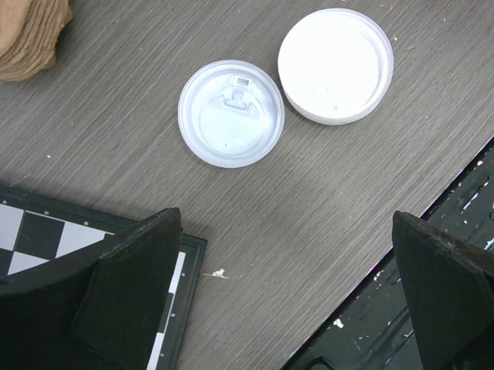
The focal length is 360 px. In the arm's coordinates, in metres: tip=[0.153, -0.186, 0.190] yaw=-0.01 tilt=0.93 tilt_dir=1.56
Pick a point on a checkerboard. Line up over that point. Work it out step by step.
Checkerboard: pixel (2, 234)
Where the gripper would land: (286, 204)
Gap right in the image ≈ -0.243 m
Gap up in the image ≈ -0.026 m
Image right, in the arm's axes = (cos(yaw), sin(yaw)) = (cos(-0.01), sin(-0.01)) = (1.000, -0.010)
Image up, in the arm's axes = (-sin(yaw), cos(yaw)) = (0.010, 1.000)
Move = gap right * image right + gap up * image up = -0.243 * (1.000, -0.010) + (-0.026) * (0.010, 1.000) = (-0.243, -0.024) m
New position = tip + move = (0.153, -0.186) + (-0.243, -0.024) = (-0.090, -0.210) m
Length of the move = sqrt((-0.243)^2 + (-0.024)^2) = 0.244 m
Lined up before moving (within 0.02 m)? 0.244 >= 0.02, so no
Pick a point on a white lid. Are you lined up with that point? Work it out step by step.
White lid: pixel (231, 107)
Where the gripper would land: (286, 204)
Gap right in the image ≈ -0.050 m
Gap up in the image ≈ 0.087 m
Image right, in the arm's axes = (cos(yaw), sin(yaw)) = (cos(-0.01), sin(-0.01)) = (1.000, -0.010)
Image up, in the arm's axes = (-sin(yaw), cos(yaw)) = (0.010, 1.000)
Move = gap right * image right + gap up * image up = -0.050 * (1.000, -0.010) + 0.087 * (0.010, 1.000) = (-0.049, 0.087) m
New position = tip + move = (0.153, -0.186) + (-0.049, 0.087) = (0.104, -0.099) m
Length of the move = sqrt((-0.049)^2 + 0.087^2) = 0.100 m
Lined up (within 0.02 m)? 0.100 >= 0.02, so no
